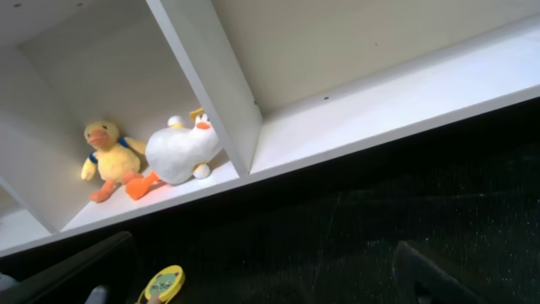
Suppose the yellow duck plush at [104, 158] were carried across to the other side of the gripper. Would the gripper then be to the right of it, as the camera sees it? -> no
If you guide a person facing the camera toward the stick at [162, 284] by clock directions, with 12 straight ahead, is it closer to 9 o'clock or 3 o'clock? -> 3 o'clock
